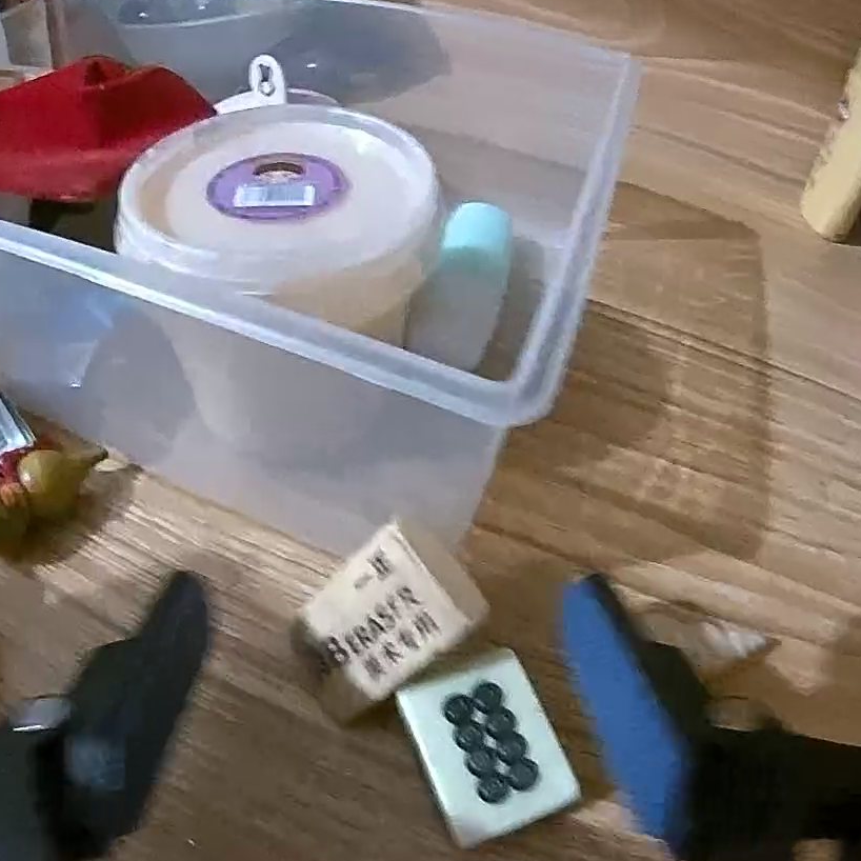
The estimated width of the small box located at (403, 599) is 2.3 centimeters.
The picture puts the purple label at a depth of 12.1 centimeters.
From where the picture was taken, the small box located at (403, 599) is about 10.5 centimeters away.
